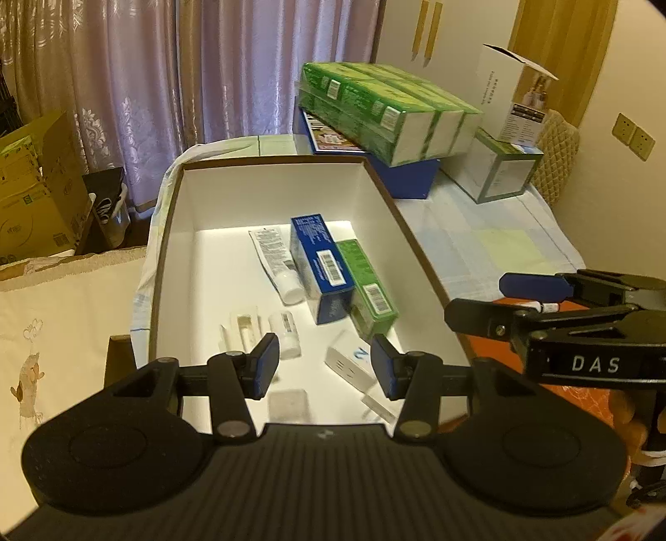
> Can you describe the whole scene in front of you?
I'm looking down into a large open box with a white interior that holds a few small cartons, a white tube and several other small white items. Behind it, more boxes are stacked on a pale checked cloth, with curtains at the back. Another black gripper marked DAS reaches in from the right.
> Tell me: the tall white carton @ 512,99 or the green carton @ 366,283, which is nearer the camera? Tell me briefly.
The green carton.
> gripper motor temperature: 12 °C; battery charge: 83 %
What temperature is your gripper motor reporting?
My gripper motor is reporting 12 °C.
> Give the 3D distance separating the point @ 347,364 and the green carton @ 366,283. Use millimetres. Tell me briefly.
About 91 mm.
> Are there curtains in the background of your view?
Yes, there are.
> If you stretched a string from pixel 281,285 straight to the green-white carton @ 504,170, how long would it be in millimetres? Tell me briefly.
Around 495 mm, point to point.
> In this image, which is closer: the point @ 347,364 or the white tube @ 274,261? Answer in a sentence.
Pretty sure it's the point @ 347,364.
